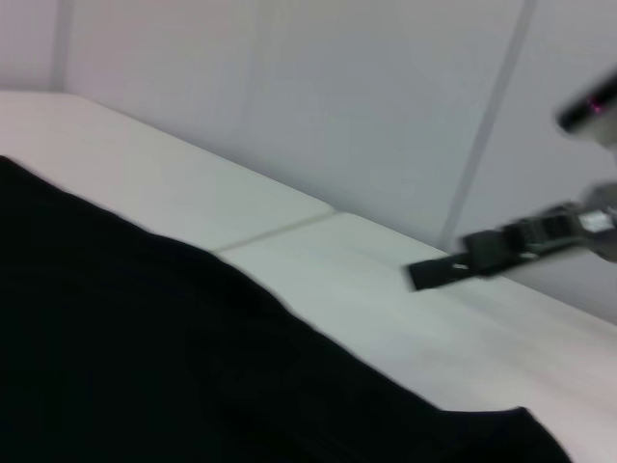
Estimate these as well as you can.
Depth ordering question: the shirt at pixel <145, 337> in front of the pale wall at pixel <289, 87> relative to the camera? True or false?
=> True
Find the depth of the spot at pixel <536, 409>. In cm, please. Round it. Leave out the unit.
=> 51
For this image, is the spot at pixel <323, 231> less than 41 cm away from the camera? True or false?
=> False
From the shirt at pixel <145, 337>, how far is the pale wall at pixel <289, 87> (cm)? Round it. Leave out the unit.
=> 60
